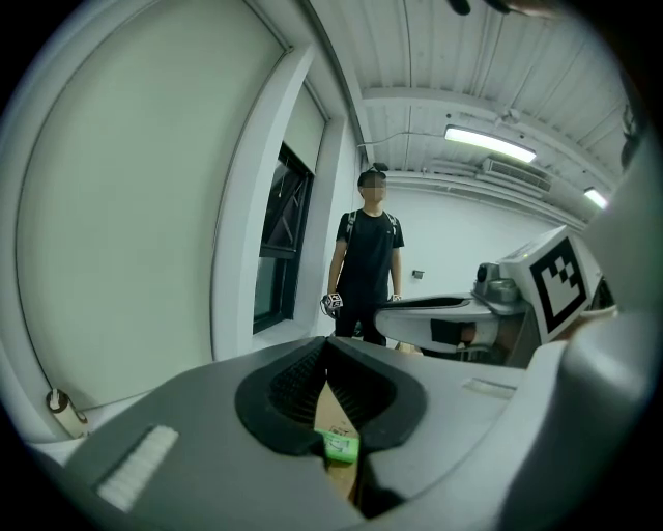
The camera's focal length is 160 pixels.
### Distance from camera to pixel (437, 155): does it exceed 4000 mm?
no

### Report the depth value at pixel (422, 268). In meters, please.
Somewhere near 2.405 m.

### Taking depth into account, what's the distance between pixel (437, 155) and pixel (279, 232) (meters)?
Somewhere around 2.566 m.

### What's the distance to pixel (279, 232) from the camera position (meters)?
It's roughly 1.457 m from the lens.

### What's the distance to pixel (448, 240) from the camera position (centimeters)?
The camera is 227.2 cm from pixel (448, 240).

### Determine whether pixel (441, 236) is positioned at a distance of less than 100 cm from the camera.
no

